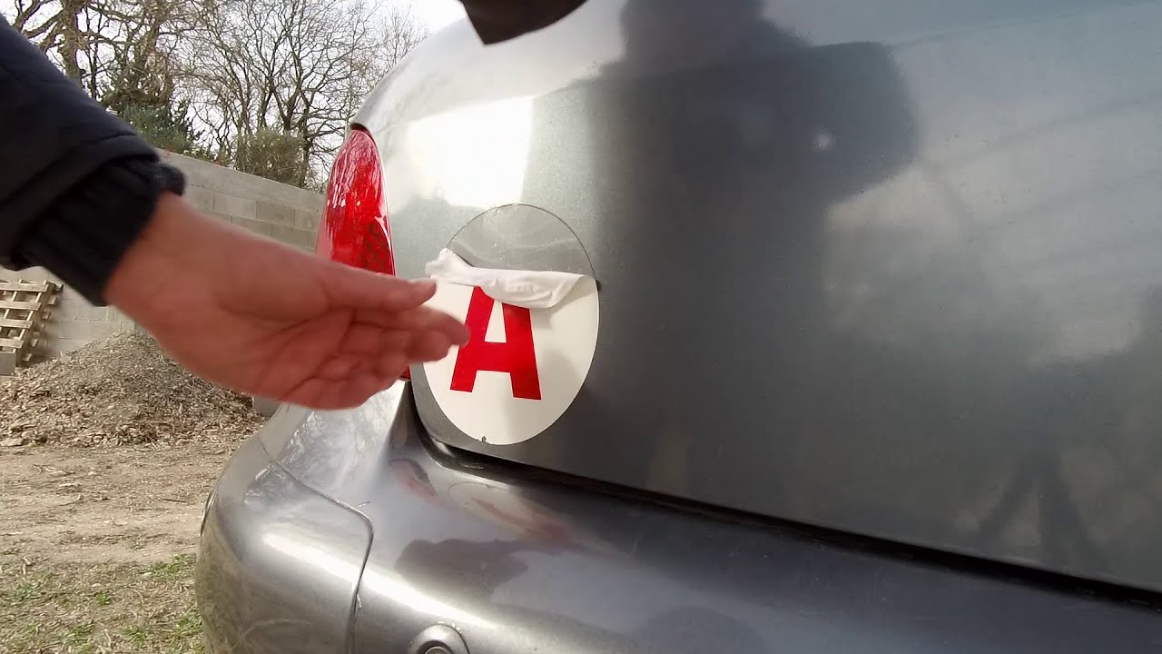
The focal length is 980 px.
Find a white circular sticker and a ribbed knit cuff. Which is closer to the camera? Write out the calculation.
White circular sticker: pixel (513, 361), depth: about 65.6 cm
Ribbed knit cuff: pixel (96, 224), depth: about 52.5 cm
Depths: 52.5 < 65.6
Closer: ribbed knit cuff
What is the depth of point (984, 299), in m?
0.516
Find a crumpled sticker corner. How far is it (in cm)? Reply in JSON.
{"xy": [506, 282], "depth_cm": 65.3}
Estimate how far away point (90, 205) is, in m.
0.522
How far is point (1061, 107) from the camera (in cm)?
50.7
